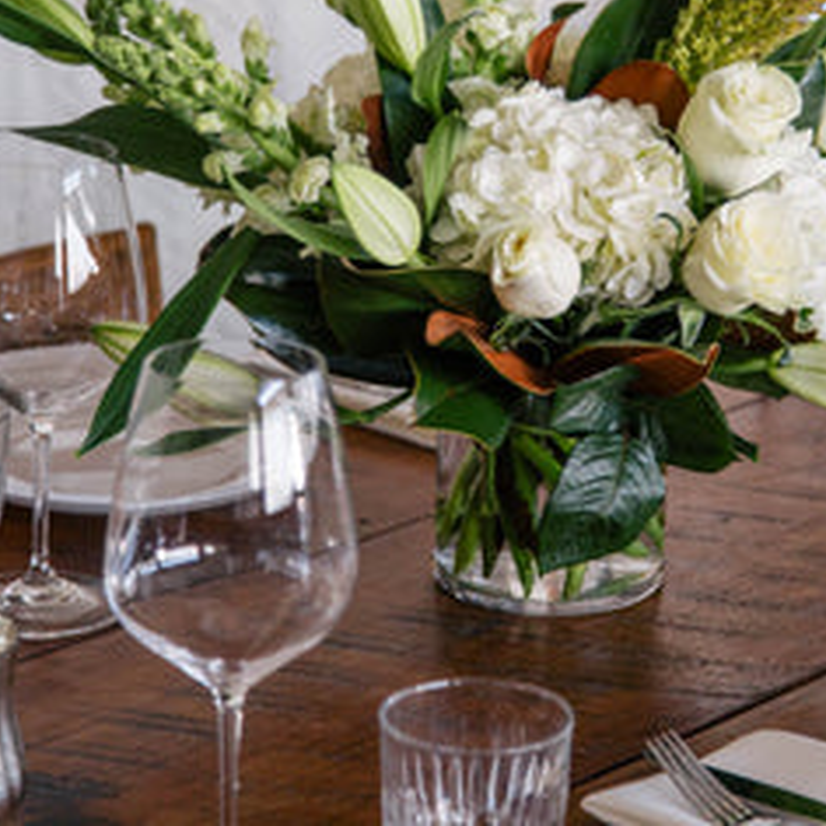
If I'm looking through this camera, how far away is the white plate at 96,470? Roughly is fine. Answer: Approximately 6 feet
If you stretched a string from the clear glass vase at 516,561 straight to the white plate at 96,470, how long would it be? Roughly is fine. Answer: Approximately 1 foot
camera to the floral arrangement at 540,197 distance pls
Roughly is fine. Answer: Approximately 5 feet
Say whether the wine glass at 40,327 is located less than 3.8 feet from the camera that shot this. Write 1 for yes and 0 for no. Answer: 0
